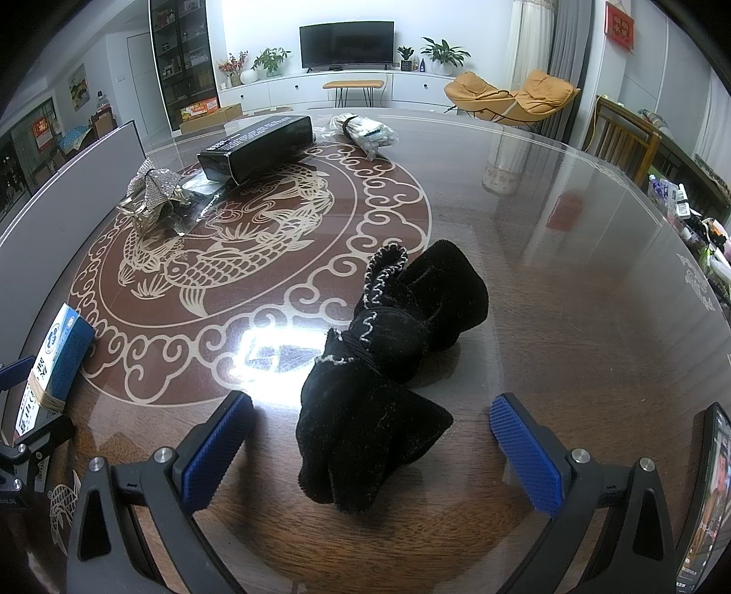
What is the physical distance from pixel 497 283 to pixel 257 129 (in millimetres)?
225

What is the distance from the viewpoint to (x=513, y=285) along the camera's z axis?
0.447 ft

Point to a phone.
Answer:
[707, 494]

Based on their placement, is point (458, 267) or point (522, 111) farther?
point (522, 111)

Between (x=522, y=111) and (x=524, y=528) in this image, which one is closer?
(x=524, y=528)

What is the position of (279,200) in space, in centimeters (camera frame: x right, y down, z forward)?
(-6.4, -8.2, 18.5)

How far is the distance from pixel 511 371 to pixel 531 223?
0.416 feet

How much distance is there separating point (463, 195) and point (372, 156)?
9.1cm

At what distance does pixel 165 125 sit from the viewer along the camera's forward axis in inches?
79.34

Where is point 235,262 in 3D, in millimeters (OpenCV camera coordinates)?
(-76, -30, 148)

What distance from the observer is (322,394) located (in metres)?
0.070

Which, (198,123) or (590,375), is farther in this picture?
(198,123)

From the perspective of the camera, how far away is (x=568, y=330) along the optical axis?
119 mm

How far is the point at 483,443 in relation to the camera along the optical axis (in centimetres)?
9.1

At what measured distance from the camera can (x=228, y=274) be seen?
14.2cm

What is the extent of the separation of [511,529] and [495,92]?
1910 mm

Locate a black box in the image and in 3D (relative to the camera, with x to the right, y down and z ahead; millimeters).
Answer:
(256, 147), at (-87, -131, 179)

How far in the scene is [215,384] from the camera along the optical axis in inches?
4.12

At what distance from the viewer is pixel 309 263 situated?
145 millimetres
